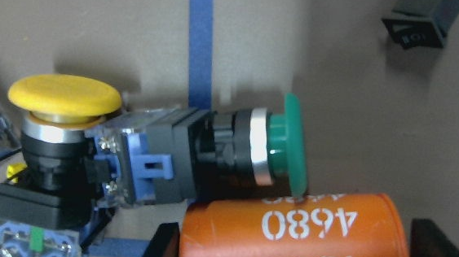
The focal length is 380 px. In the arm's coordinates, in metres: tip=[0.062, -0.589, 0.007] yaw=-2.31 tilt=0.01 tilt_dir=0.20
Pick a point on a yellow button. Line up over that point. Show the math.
Yellow button: at (59, 96)
Going straight down, the gripper lands at: (292, 229)
Error right in the image ≈ -0.084 m
Error up in the image ≈ 0.060 m
Image right, in the arm's axes = (cos(yaw), sin(yaw)) = (cos(-2.31), sin(-2.31)) = (-0.674, -0.739)
Image up, in the arm's axes = (-sin(yaw), cos(yaw)) = (0.739, -0.674)
Move = error right · image right + error up · image up = -0.084 · (-0.674, -0.739) + 0.060 · (0.739, -0.674) = (0.101, 0.022) m
Target = tip + move = (0.062, -0.589) + (0.101, 0.022) = (0.163, -0.567) m
Length of the move = √(0.101² + 0.022²) = 0.103 m
Lined up to begin with (within 0.02 m)? 0.103 ≥ 0.02, so no
